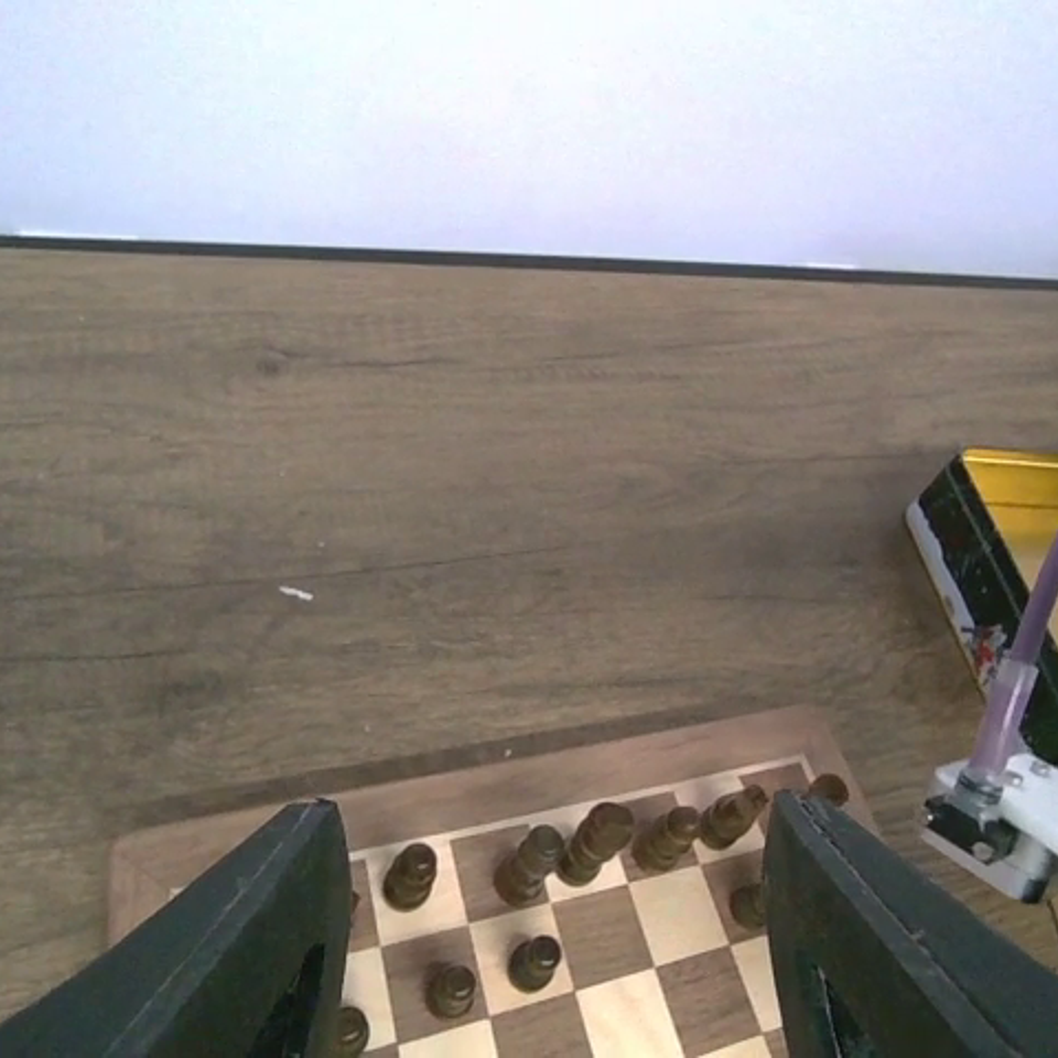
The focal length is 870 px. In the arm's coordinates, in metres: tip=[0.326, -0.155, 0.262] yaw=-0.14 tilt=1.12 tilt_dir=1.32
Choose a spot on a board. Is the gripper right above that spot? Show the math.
Board: at (664, 975)
Spot straight below the gripper: below the picture
Offset right in the picture ≈ 0.091 m
Offset up in the picture ≈ 0.036 m
Picture right, in the arm's axes = (cos(yaw), sin(yaw)) = (cos(-0.14), sin(-0.14)) = (0.990, -0.140)
Picture up, in the arm's axes = (-sin(yaw), cos(yaw)) = (0.140, 0.990)
Move = offset right × picture right + offset up × picture up = 0.091 × (0.990, -0.140) + 0.036 × (0.140, 0.990) = (0.095, 0.023) m
New position = tip + move = (0.326, -0.155) + (0.095, 0.023) = (0.421, -0.132) m
Distance to move = √(0.095² + 0.023²) = 0.098 m
Lined up (within 0.02 m)? 0.098 ≥ 0.02, so no
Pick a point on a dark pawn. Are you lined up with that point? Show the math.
Dark pawn: at (523, 876)
Spot straight below the gripper: below the picture
Offset right in the picture ≈ 0.035 m
Offset up in the picture ≈ 0.059 m
Picture right, in the arm's axes = (cos(yaw), sin(yaw)) = (cos(-0.14), sin(-0.14)) = (0.990, -0.140)
Picture up, in the arm's axes = (-sin(yaw), cos(yaw)) = (0.140, 0.990)
Move = offset right × picture right + offset up × picture up = 0.035 × (0.990, -0.140) + 0.059 × (0.140, 0.990) = (0.043, 0.054) m
New position = tip + move = (0.326, -0.155) + (0.043, 0.054) = (0.369, -0.101) m
Distance to move = √(0.043² + 0.054²) = 0.069 m
Lined up (within 0.02 m)? 0.069 ≥ 0.02, so no
